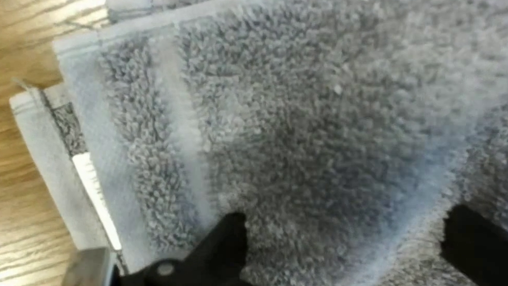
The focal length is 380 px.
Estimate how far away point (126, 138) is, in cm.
14.1
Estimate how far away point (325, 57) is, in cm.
13.6
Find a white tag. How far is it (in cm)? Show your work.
Position in the image: (95, 199)
Edges: (79, 154), (120, 250)
Size in pixels = sqrt((120 - 79)^2 + (250 - 154)^2) = 104 px
True size: about 4.2 cm
Depth = focal length * true size / size in pixels = 380 * 4.2 / 104 = 15.3 cm
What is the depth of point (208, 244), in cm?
12.0
